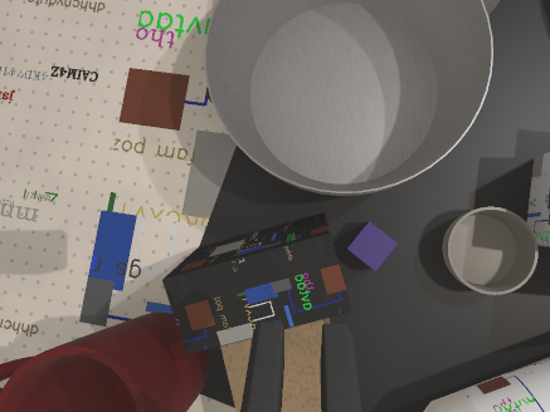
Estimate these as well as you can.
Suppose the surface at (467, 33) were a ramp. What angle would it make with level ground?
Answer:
84 deg
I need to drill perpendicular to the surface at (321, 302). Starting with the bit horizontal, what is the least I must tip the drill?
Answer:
77 deg
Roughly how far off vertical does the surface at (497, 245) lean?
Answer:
90 deg
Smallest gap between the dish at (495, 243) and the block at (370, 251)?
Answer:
33 millimeters
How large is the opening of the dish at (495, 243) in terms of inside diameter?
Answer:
54 millimeters
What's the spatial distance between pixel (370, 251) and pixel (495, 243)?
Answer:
94 millimeters
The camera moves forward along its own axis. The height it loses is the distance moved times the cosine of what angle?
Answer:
9 deg
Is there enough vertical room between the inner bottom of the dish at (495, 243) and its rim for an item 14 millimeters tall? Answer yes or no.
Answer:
Yes
